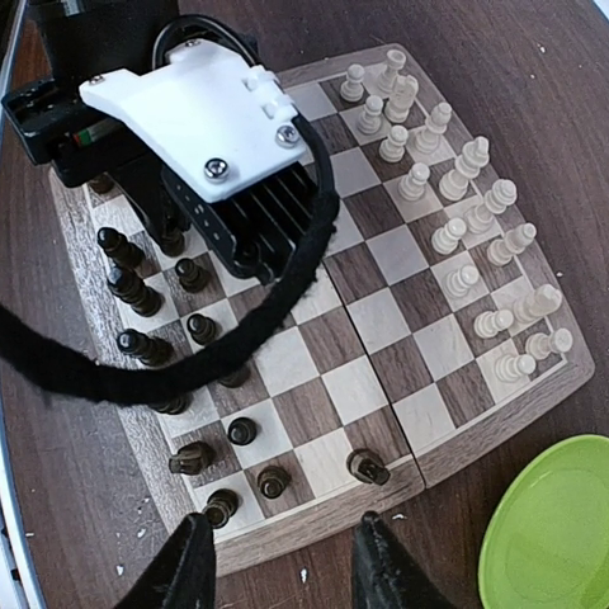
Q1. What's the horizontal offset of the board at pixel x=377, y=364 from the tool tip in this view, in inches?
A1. 2 inches right.

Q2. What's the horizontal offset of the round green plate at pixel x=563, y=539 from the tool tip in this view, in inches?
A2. 8 inches right.

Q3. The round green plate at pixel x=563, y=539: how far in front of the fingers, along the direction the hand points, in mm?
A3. Approx. 74 millimetres.

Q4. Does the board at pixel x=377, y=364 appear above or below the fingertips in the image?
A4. Above.

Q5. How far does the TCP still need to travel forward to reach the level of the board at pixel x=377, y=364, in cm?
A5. Approx. 14 centimetres.

